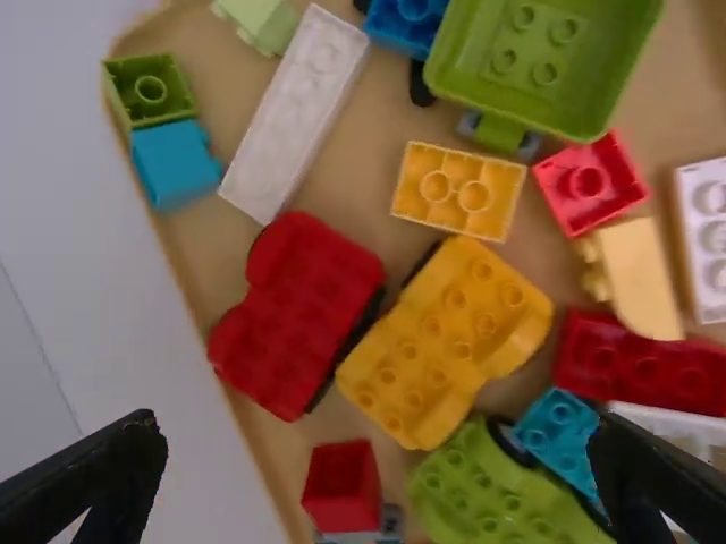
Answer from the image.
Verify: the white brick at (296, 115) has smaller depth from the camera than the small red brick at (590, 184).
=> no
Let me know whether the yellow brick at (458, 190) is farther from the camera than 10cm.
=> yes
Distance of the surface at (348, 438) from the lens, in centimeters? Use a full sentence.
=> The z-distance from the camera to the surface at (348, 438) is 24.0cm.
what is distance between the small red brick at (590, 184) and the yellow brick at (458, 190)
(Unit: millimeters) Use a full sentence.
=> Measured point to point, the small red brick at (590, 184) and the yellow brick at (458, 190) are 51mm apart.
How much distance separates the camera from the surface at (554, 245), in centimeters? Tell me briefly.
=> The surface at (554, 245) lies at roughly 19.7cm from the camera.
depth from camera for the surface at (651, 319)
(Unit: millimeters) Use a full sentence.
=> From the viewpoint of this photo, the surface at (651, 319) is 167mm away.
